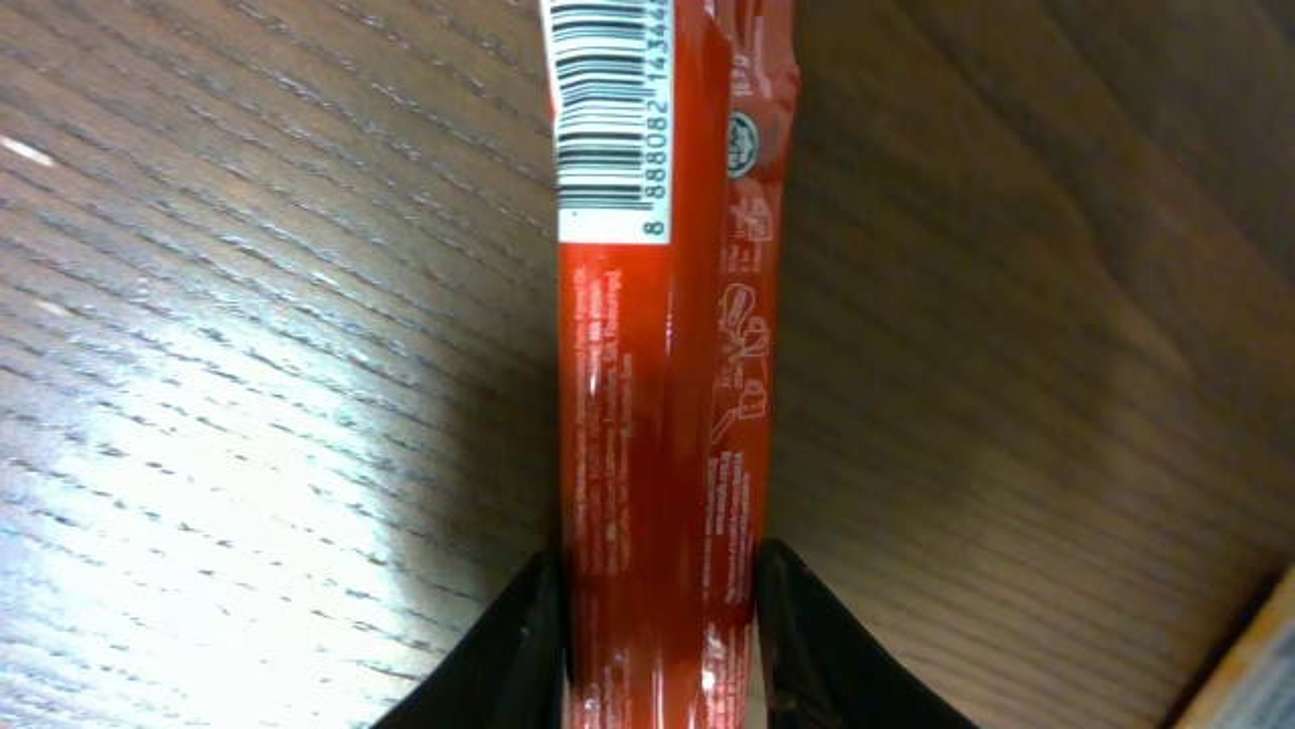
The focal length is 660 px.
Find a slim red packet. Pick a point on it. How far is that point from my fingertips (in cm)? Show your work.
Where the fingertips would meet: at (640, 602), depth ≈ 9.5 cm
Slim red packet: at (640, 51), depth ≈ 7.0 cm
Forward = object depth − fingertip depth = 7.0 − 9.5 = -2.5 cm
Right of the fingertips ≈ 0.0 cm
Down from the fingertips ≈ -6.8 cm
Straight-line distance = √(forward² + right² + down²) = √((-2.5)² + 0.0² + (-6.8)²) = 7.2 cm
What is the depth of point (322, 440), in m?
0.09
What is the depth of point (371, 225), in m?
0.08
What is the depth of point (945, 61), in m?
0.09
